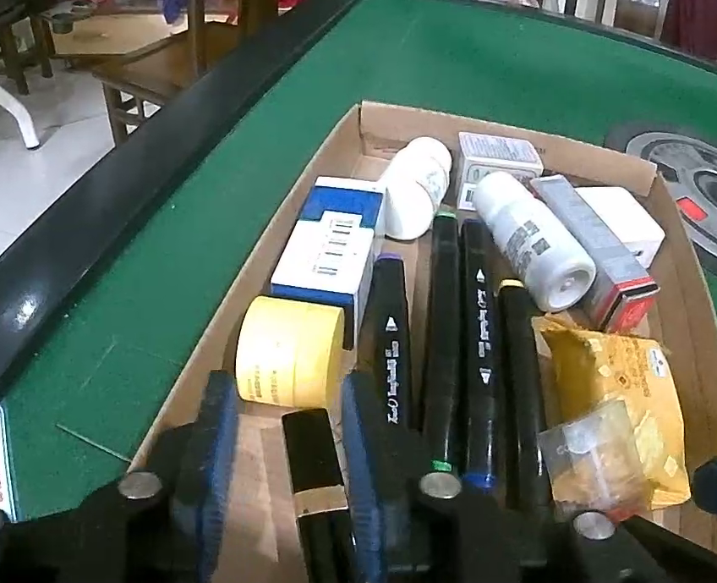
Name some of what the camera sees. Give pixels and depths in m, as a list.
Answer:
- yellow tape roll (288, 353): 0.174 m

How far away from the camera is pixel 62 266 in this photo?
24.0 cm

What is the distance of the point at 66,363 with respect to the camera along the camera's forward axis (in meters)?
0.205

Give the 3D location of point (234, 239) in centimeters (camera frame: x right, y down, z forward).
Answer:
(-6.6, -2.8, 27.1)

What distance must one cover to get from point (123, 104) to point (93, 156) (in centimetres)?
59.1

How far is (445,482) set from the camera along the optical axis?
8.3 cm

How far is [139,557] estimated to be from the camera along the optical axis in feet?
0.211

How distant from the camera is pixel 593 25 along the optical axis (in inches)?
24.73

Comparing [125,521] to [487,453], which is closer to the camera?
[125,521]

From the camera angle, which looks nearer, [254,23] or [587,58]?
[587,58]

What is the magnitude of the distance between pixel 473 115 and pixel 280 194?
7.35 inches

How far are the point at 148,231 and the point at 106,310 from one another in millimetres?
61

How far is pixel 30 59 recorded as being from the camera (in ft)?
6.799

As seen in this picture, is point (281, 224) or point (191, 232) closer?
point (281, 224)

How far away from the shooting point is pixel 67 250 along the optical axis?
0.248 m

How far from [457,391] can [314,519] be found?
73 mm

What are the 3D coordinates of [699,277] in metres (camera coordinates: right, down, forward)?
(0.174, -0.004, 0.223)

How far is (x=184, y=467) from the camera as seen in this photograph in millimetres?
84
